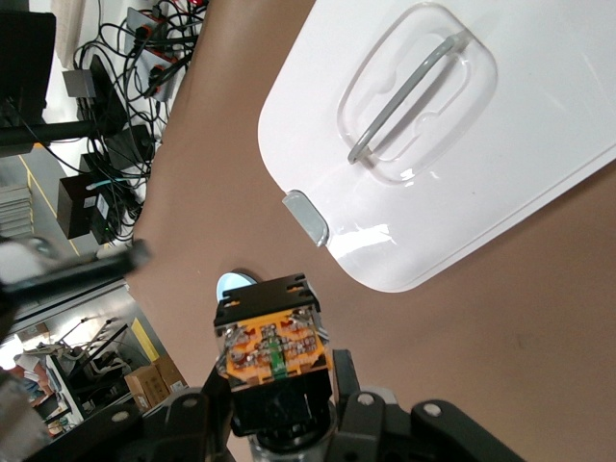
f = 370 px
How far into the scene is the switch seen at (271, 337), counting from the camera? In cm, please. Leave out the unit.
12.8
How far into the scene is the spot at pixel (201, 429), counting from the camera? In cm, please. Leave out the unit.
10.1
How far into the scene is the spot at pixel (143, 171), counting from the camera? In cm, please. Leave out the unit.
91.8
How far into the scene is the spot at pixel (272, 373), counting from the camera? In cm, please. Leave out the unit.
12.4
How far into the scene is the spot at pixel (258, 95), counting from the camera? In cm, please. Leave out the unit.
59.6
